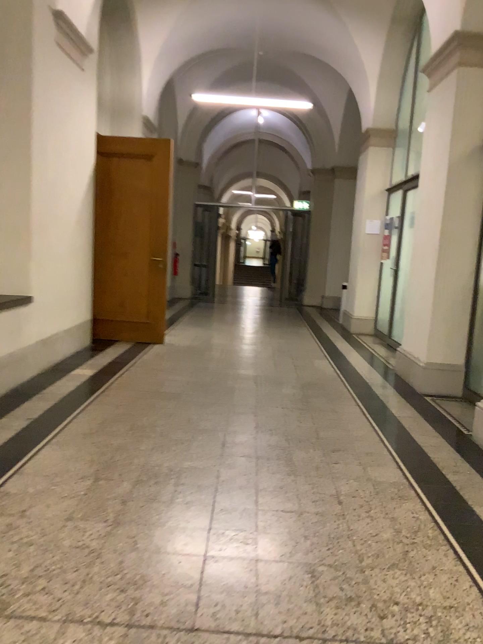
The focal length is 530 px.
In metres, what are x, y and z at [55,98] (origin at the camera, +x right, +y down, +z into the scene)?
(-1.55, -1.81, 4.47)

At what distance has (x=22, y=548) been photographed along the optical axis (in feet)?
6.60

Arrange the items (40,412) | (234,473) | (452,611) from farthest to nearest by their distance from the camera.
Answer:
1. (40,412)
2. (234,473)
3. (452,611)

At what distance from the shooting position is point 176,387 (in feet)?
14.2

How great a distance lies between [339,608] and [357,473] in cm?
116

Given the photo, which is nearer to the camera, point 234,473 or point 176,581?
point 176,581

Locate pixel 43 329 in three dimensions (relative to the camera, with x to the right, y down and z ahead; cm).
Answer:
(-168, 12, 453)

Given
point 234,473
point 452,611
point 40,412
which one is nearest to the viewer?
point 452,611

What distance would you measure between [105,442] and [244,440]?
0.82 m

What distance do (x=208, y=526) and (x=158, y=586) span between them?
446 mm

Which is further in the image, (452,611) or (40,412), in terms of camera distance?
(40,412)

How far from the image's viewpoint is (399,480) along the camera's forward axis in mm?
2824

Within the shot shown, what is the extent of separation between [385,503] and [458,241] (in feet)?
9.44

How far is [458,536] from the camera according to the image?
2291 mm

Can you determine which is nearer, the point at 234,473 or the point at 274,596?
the point at 274,596

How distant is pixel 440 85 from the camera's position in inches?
184

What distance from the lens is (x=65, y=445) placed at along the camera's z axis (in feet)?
9.88

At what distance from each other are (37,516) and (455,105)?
176 inches

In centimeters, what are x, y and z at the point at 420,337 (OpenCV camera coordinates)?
(162, 20, 483)

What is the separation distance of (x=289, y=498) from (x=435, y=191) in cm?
332

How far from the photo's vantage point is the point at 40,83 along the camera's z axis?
4246 mm

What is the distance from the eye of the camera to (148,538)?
212 centimetres

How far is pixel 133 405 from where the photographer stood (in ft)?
12.5
